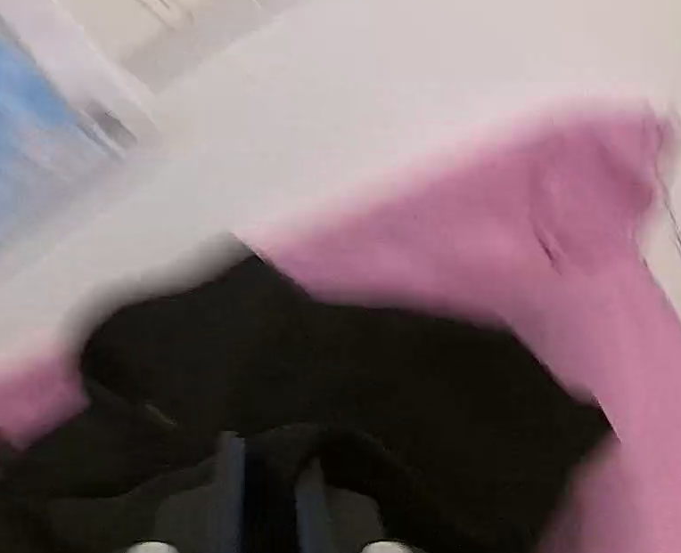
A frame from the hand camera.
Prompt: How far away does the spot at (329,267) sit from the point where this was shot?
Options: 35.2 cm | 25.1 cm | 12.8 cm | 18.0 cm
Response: 35.2 cm

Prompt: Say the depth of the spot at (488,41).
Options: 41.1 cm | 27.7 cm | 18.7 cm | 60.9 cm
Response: 27.7 cm

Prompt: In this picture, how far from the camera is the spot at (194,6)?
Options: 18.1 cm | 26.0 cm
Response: 26.0 cm

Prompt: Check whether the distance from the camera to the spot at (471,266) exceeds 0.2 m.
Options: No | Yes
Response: Yes

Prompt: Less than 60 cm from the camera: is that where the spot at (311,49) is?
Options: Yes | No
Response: Yes

